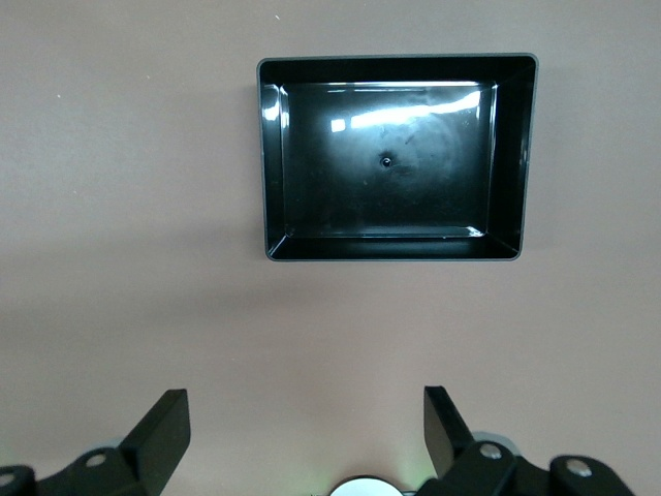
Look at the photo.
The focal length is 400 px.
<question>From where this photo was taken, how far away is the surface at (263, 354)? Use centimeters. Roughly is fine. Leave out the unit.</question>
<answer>65</answer>
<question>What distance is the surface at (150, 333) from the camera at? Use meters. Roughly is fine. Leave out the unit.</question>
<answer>0.65</answer>
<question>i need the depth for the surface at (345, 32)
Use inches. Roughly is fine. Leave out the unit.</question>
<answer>21</answer>
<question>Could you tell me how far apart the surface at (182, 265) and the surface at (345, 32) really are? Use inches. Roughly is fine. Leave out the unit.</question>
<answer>16</answer>
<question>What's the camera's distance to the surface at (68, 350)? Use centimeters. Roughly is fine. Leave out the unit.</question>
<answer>66</answer>
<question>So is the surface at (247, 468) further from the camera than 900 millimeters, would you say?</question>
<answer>No</answer>
